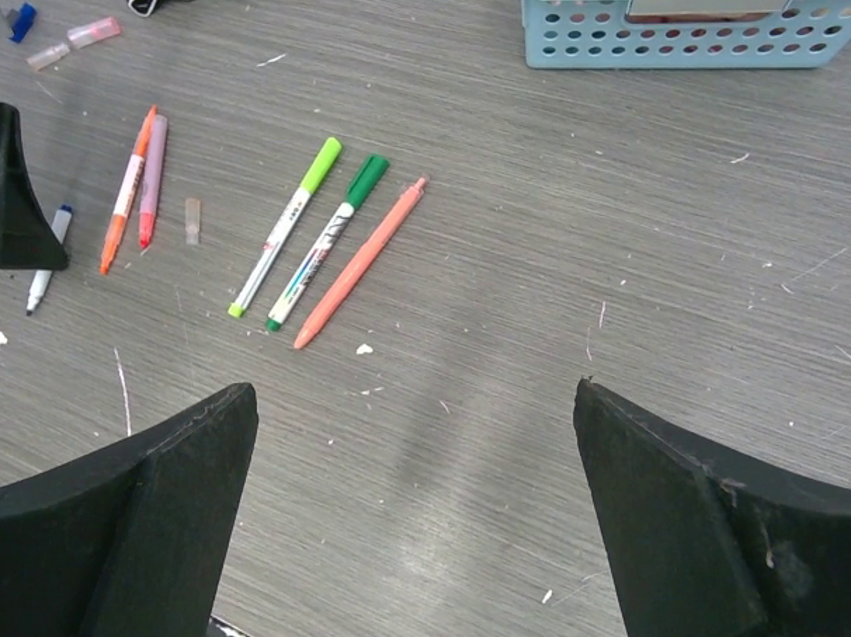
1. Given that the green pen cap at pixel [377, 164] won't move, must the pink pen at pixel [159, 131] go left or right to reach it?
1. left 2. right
2
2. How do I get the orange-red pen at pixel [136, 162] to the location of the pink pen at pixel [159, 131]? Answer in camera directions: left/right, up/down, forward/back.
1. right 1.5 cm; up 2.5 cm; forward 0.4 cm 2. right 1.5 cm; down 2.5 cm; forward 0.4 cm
1
